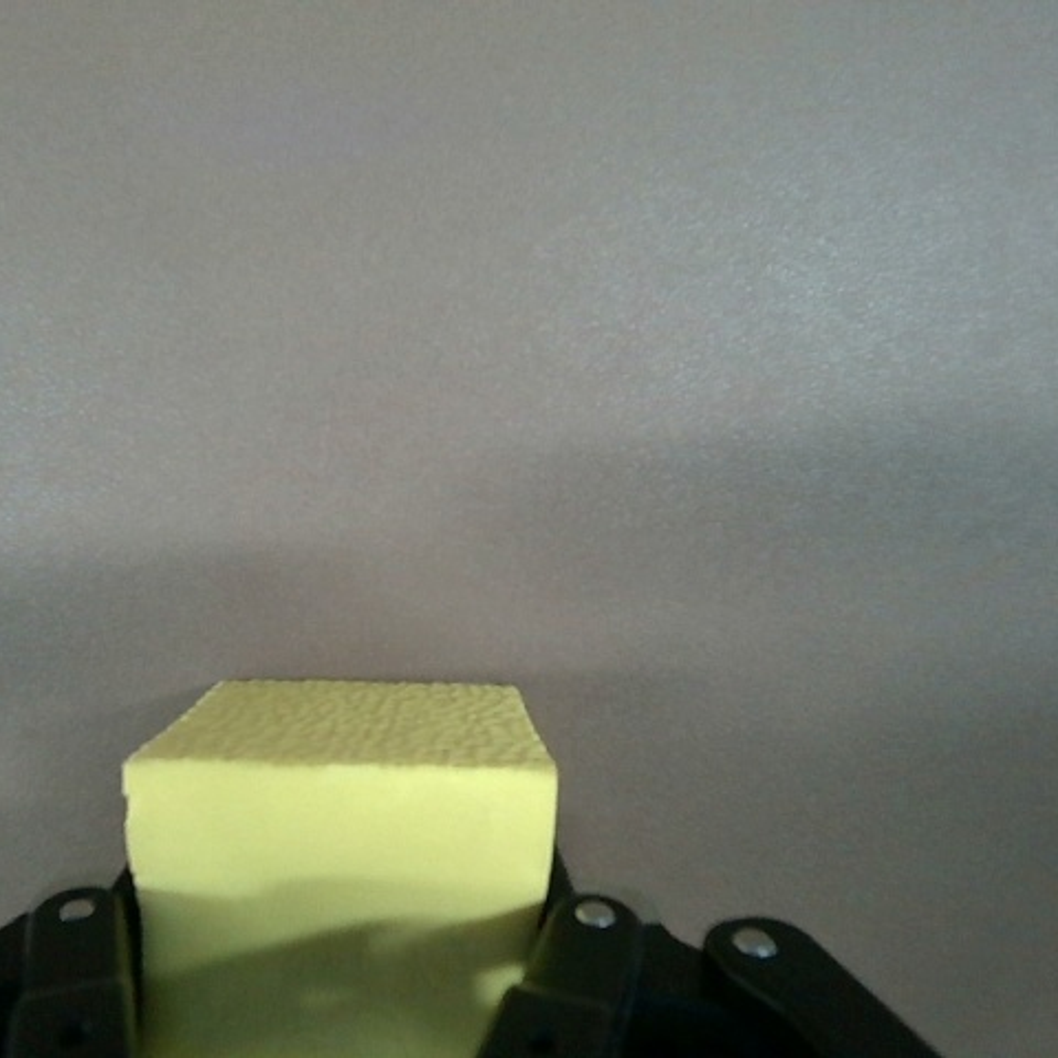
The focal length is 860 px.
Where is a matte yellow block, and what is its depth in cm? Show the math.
Location: (340, 843)
Edge pixels: (133, 869), (547, 869)
Apparent size = 547 − 133 = 414 px
Actual size ≈ 5.6 cm
Distance from the camera = focal length × actual size ÷ apparent size = 860 × 5.6 ÷ 414 = 11.6 cm
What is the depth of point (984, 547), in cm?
17.0
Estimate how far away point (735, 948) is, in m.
0.11
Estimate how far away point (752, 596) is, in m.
0.17
